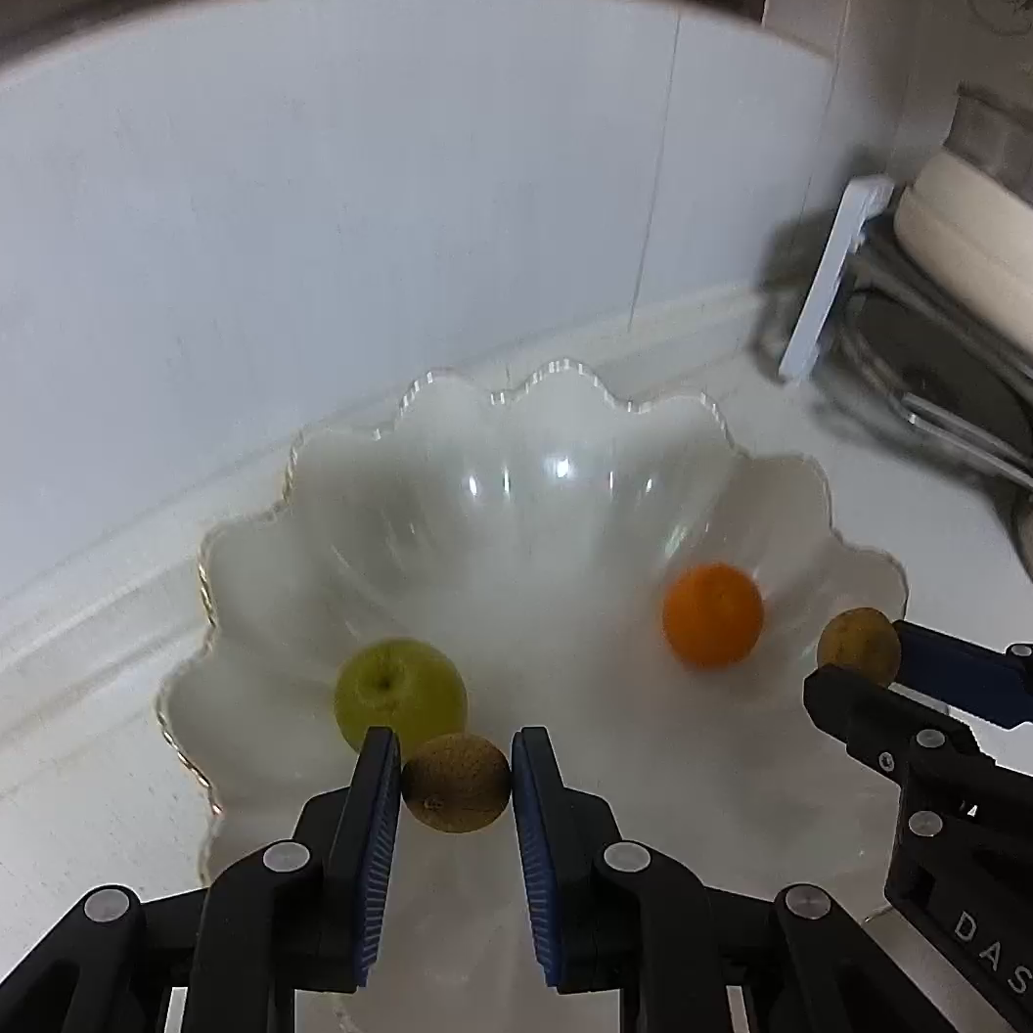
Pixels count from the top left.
Question: Does moving the brownish-yellow round fruit @ (459, 776) to where the green fruit @ (399, 684) is mean moving it farther from the camera or closer to the camera?
Answer: farther

Question: Which direction must the orange fruit @ (714, 612) be moved, horizontally, to be centred in the photograph?
Answer: left

Question: Is the white scalloped bowl @ (518, 529) a place that the brownish-yellow round fruit @ (459, 776) reaches by moving closer to the camera or farther from the camera?
Answer: farther

Question: which way does the green fruit @ (399, 684) need to move to get to the orange fruit @ (714, 612)? left or right?
Answer: right

